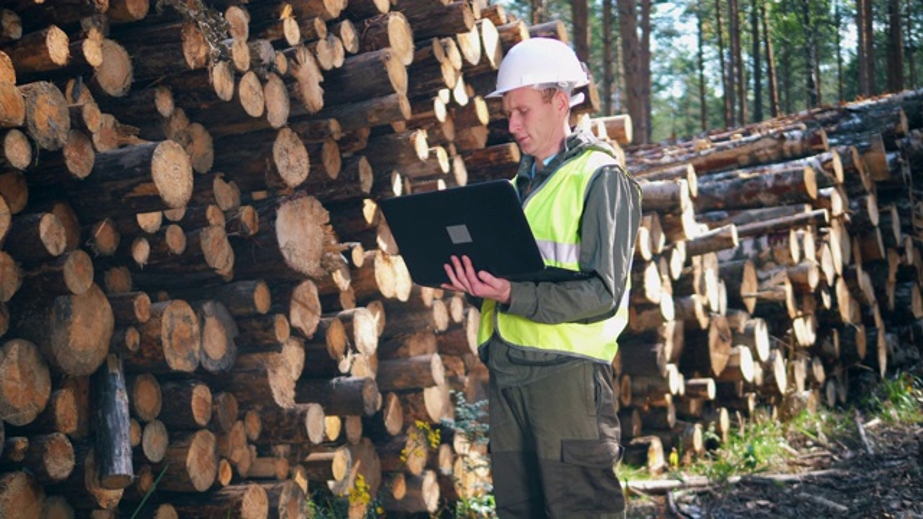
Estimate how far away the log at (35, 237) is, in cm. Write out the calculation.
Endpoints: (3, 242), (67, 241)
Physical span ≈ 23.4 cm
Span in the image = √((67 - 3)² + (242 - 241)²) = 64 px
Focal length ≈ 1060 px
Distance from the camera = focal length × physical span / span in the image = 1060 × 23.4 / 64 = 387.6 cm
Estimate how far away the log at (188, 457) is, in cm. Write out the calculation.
Endpoints: (196, 430), (196, 492)
Physical span ≈ 26.7 cm
Span in the image = 492 - 430 = 62 px
Distance from the camera = focal length × physical span / span in the image = 1060 × 26.7 / 62 = 456.5 cm
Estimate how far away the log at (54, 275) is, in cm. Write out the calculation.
Endpoints: (24, 272), (94, 272)
Physical span ≈ 25.9 cm
Span in the image = 94 - 24 = 70 px
Distance from the camera = focal length × physical span / span in the image = 1060 × 25.9 / 70 = 392.2 cm
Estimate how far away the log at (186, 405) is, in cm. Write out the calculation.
Endpoints: (161, 405), (212, 405)
Physical span ≈ 22.0 cm
Span in the image = 212 - 161 = 51 px
Distance from the camera = focal length × physical span / span in the image = 1060 × 22.0 / 51 = 457.3 cm
